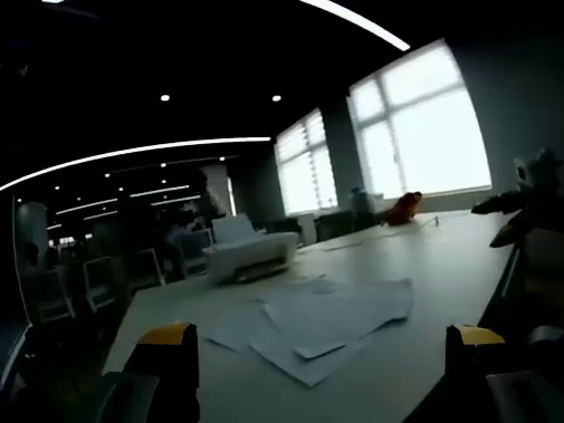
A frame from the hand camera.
If I'm looking through this camera, how far away is the spot at pixel (x=478, y=67)?
=> about 4.6 ft
What is the depth value of the spot at pixel (x=403, y=48)?
=> about 6.0 ft
Does the gap between the lens and the spot at pixel (x=269, y=266) exceed 6.9 ft? Reply YES or NO.
=> NO
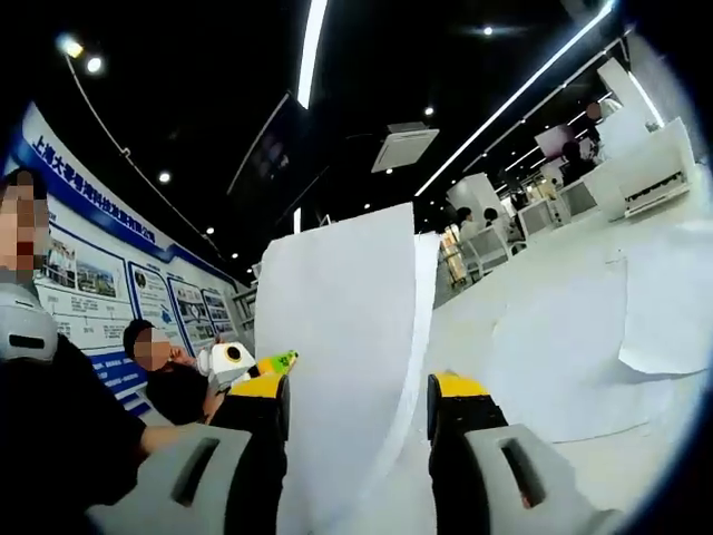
If I'm looking through this camera, how far away is the spot at pixel (x=474, y=333)?
=> about 1.0 ft
What is the depth value of the spot at pixel (x=423, y=380)?
=> about 0.8 ft
Does the gap between the lens and the spot at pixel (x=443, y=362) exceed 0.7 ft? Reply YES or NO.
=> YES
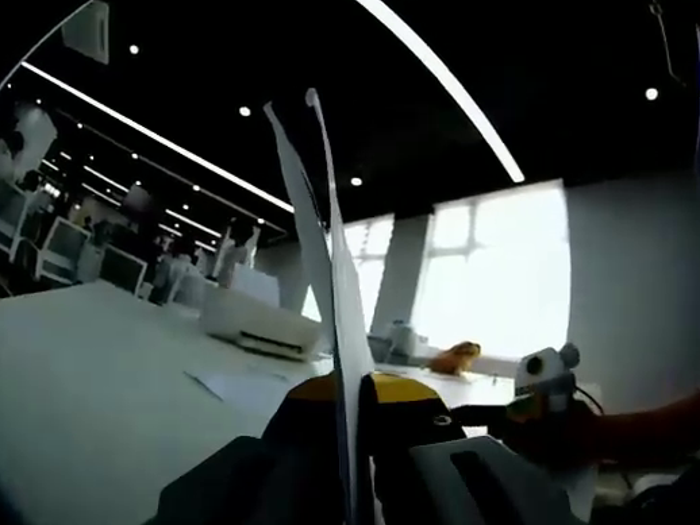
If I'm looking through this camera, how far away is the spot at pixel (x=414, y=340)?
=> about 8.2 ft
What is the depth value of the spot at pixel (x=392, y=370)?
=> about 4.2 ft
Does the gap between the lens and the spot at pixel (x=587, y=230) exceed 11 ft? Reply YES or NO.
=> NO
